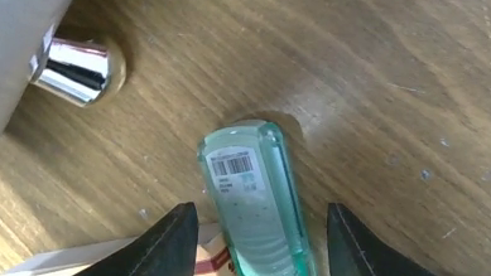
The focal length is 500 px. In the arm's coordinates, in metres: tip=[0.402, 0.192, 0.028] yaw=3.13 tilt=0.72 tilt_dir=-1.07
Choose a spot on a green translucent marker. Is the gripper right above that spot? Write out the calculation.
Green translucent marker: at (242, 156)
Spot straight below the gripper: (261, 215)
Error right in the image ~ -0.002 m
Error up in the image ~ 0.019 m
Image right, in the arm's axes = (cos(yaw), sin(yaw)) = (cos(3.13), sin(3.13)) = (-1.000, 0.012)
Image up, in the arm's axes = (-sin(yaw), cos(yaw)) = (-0.012, -1.000)
Move = error right * image right + error up * image up = -0.002 * (-1.000, 0.012) + 0.019 * (-0.012, -1.000) = (0.002, -0.019) m
Goal = tip + move = (0.402, 0.192) + (0.002, -0.019) = (0.404, 0.173) m
Distance to move = sqrt(0.002**2 + (-0.019)**2) = 0.019 m
Lined up (within 0.02 m)? 0.019 < 0.02, so yes
